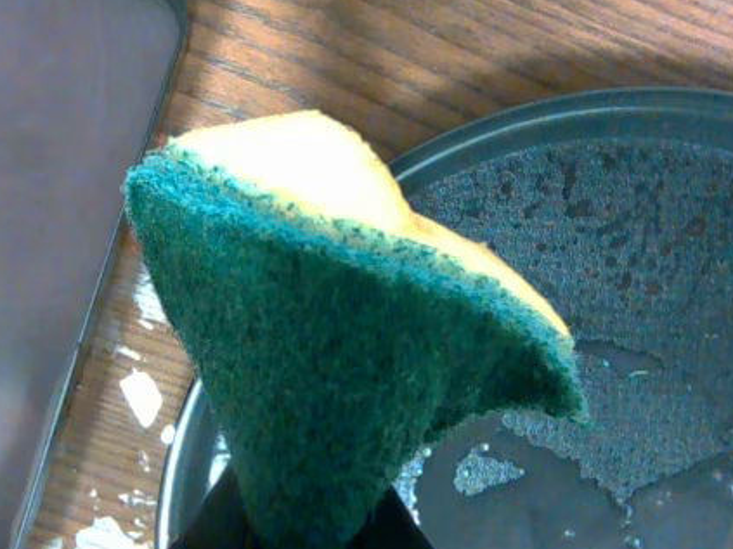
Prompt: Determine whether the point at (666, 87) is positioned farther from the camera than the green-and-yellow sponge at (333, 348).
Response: yes

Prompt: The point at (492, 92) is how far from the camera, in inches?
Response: 8.6 in

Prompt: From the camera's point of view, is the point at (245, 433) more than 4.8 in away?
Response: no

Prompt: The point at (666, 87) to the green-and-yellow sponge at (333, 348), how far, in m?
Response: 0.196 m

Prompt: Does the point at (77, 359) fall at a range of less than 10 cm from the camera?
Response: no

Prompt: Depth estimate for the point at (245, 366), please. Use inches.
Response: 2.5 in

